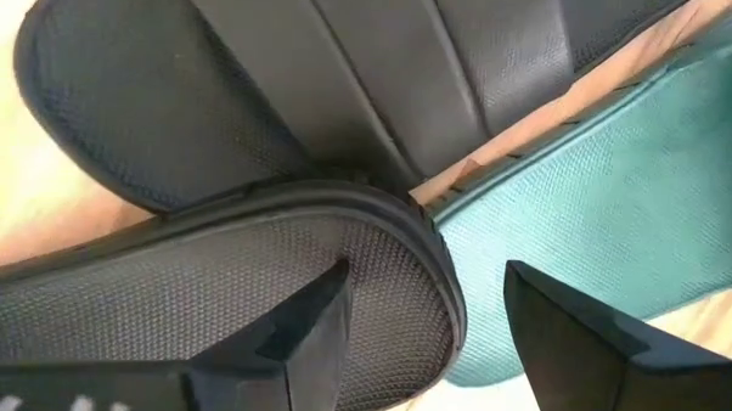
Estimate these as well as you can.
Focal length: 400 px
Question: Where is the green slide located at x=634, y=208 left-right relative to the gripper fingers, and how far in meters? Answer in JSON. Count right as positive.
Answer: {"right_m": 0.094}

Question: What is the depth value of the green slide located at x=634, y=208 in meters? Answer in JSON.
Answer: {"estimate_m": 0.171}

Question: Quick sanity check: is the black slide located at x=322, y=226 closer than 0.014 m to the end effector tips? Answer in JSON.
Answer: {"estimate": false}

